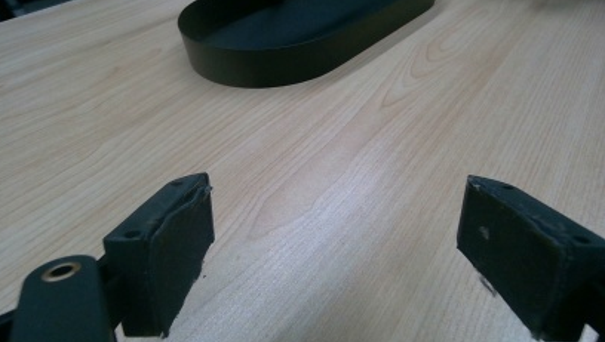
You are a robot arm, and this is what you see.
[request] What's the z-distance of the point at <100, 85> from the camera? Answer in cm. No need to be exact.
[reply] 27 cm
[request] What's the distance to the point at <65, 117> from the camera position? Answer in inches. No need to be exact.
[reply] 9 in
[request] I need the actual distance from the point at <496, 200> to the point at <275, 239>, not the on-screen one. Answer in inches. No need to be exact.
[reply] 4 in
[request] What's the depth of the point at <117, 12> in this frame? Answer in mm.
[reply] 387 mm
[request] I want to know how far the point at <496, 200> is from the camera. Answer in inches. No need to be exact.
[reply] 3 in
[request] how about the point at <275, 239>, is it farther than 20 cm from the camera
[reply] no
